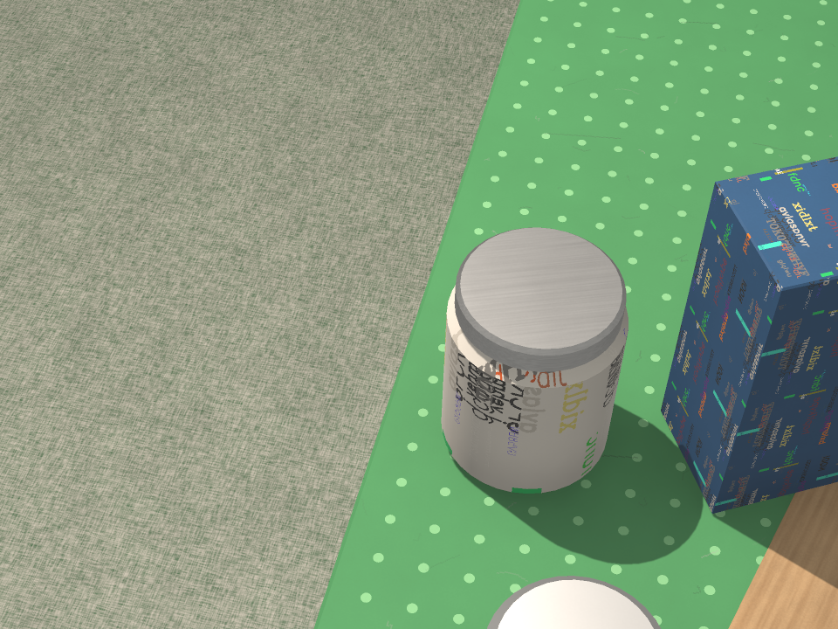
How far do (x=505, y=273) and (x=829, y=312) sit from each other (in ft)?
0.455

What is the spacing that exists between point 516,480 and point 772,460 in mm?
117

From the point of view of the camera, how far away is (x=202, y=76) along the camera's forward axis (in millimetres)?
2208

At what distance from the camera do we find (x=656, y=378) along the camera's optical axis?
2.434ft

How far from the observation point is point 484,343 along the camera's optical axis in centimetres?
62.5

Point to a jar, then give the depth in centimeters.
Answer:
(532, 359), 61.8 centimeters

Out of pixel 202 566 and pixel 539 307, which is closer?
pixel 539 307

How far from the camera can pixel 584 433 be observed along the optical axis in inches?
26.15

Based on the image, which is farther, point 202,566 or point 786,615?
point 202,566

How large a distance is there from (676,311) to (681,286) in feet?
0.061

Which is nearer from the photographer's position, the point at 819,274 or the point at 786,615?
the point at 819,274

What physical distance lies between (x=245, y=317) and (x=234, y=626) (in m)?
0.446

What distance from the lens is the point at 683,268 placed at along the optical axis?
0.791 meters

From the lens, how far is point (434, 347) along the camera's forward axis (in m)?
0.753

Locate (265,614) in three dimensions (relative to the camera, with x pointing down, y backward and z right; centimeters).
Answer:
(33.1, -162.3, -16.9)

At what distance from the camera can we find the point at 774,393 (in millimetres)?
624

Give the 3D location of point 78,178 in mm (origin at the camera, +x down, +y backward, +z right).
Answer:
(-191, -2062, -479)

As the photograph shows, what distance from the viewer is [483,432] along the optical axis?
66.4 centimetres
